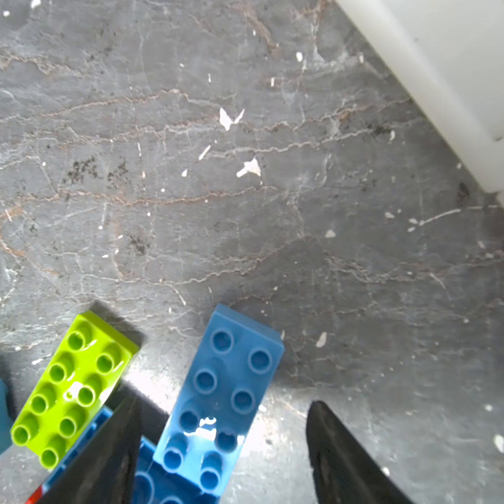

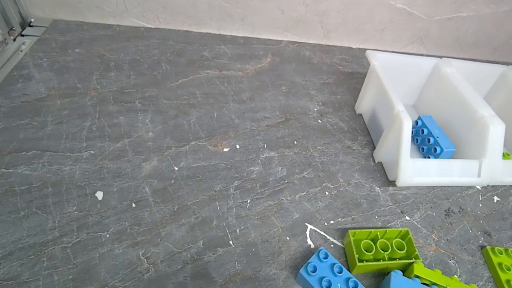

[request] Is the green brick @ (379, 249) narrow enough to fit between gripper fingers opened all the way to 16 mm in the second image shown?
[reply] No
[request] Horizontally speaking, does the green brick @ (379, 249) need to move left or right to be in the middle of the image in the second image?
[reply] left
